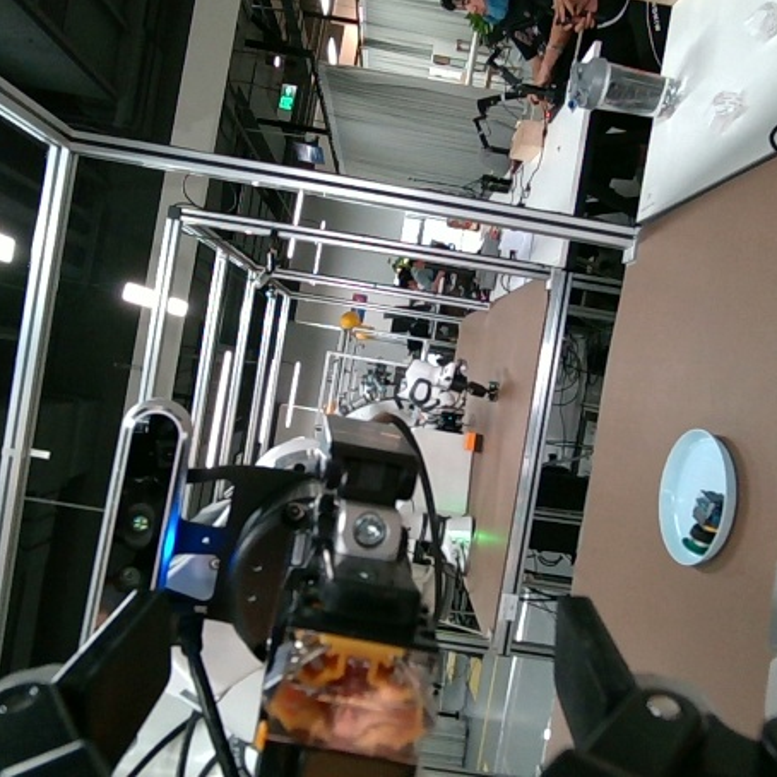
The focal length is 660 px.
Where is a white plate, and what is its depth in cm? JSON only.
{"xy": [699, 464], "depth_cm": 91.0}
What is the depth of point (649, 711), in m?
0.104
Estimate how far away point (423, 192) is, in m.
1.334
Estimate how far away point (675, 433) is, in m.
1.039
